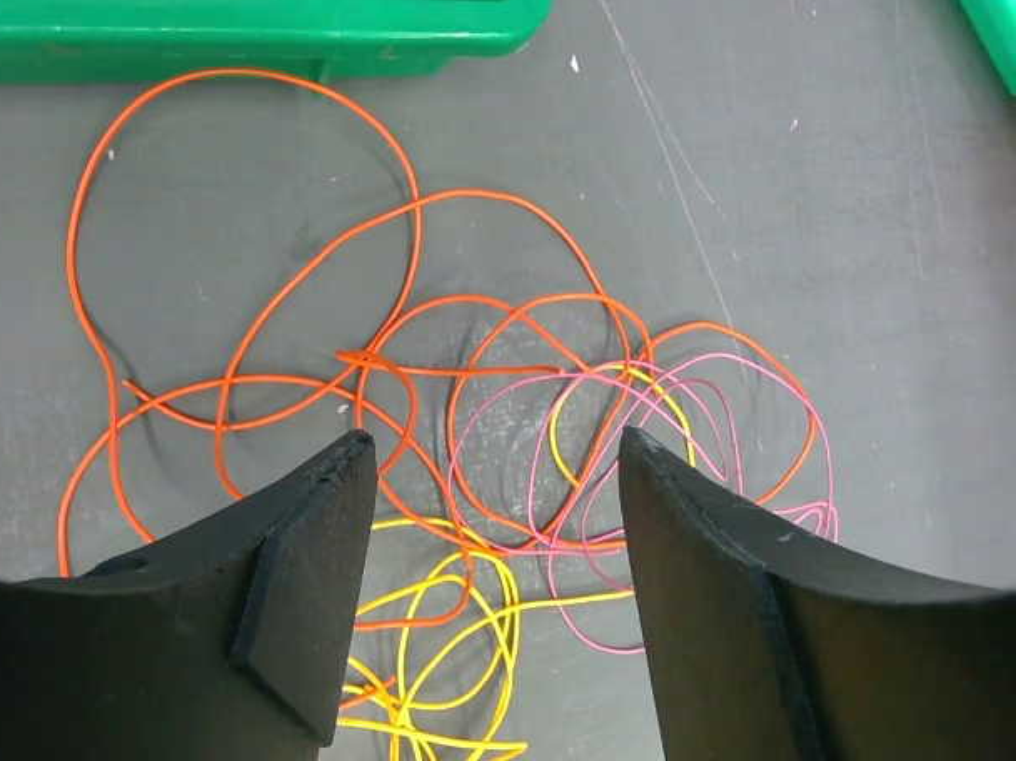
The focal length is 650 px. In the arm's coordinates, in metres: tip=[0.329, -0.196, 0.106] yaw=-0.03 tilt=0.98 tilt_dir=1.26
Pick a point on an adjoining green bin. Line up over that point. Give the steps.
Adjoining green bin: at (351, 17)
Spot straight below the gripper: (403, 427)
Gap right in the image ≈ -0.030 m
Gap up in the image ≈ 0.107 m
Image right, in the arm's axes = (cos(yaw), sin(yaw)) = (cos(-0.03), sin(-0.03)) = (1.000, -0.030)
Image up, in the arm's axes = (-sin(yaw), cos(yaw)) = (0.030, 1.000)
Move = gap right × image right + gap up × image up = -0.030 × (1.000, -0.030) + 0.107 × (0.030, 1.000) = (-0.027, 0.108) m
New position = tip + move = (0.329, -0.196) + (-0.027, 0.108) = (0.302, -0.088) m
Distance to move = √((-0.027)² + 0.108²) = 0.111 m
Lined up to begin with (within 0.02 m)? 0.111 ≥ 0.02, so no
